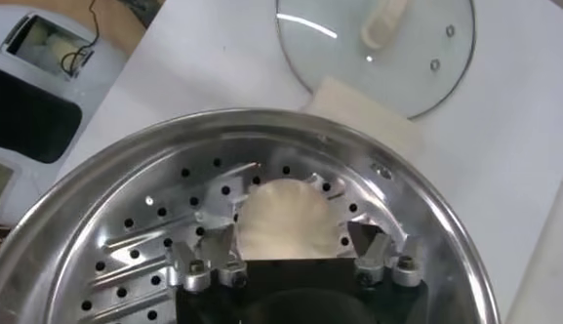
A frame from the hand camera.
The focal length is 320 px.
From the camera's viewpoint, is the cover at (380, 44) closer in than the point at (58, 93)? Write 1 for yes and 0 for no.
1

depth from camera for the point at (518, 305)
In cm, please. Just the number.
43.6

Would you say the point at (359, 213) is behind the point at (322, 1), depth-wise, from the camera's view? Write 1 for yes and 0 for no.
0

